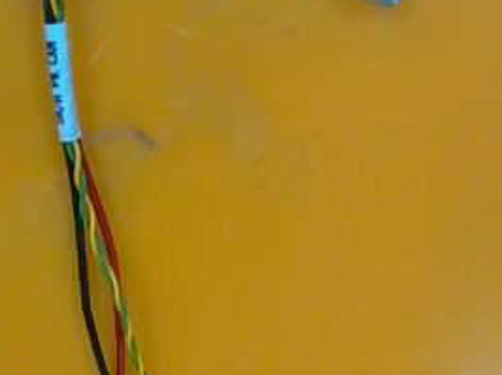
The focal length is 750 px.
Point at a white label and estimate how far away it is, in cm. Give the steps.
Position in the image: (55, 38)
Edge pixels: (54, 23), (69, 140)
Apparent span = √((69 - 54)² + (140 - 23)²) = 118 px
Real span ≈ 2.4 cm
Depth = focal length · real span / apparent span = 750 · 2.4 / 118 = 15.3 cm
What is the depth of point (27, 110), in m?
0.156
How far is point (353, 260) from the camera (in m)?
0.166
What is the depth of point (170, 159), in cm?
15.9
